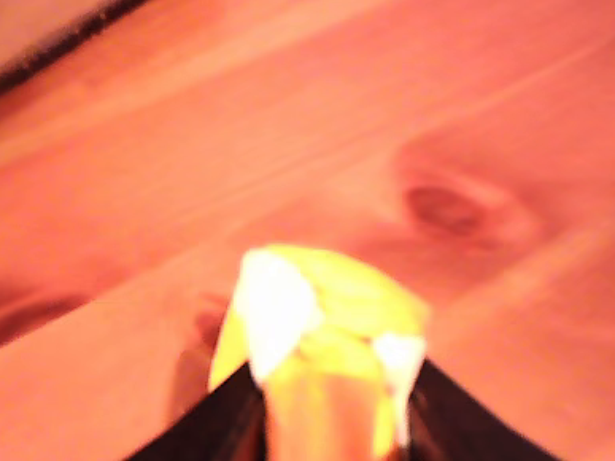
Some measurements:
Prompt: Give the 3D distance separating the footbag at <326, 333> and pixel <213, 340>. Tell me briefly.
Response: ~72 mm

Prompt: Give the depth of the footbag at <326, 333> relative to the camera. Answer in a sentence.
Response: It's roughly 104 mm from the lens.

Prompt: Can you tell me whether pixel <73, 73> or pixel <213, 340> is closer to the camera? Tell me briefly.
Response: Closer: pixel <213, 340>

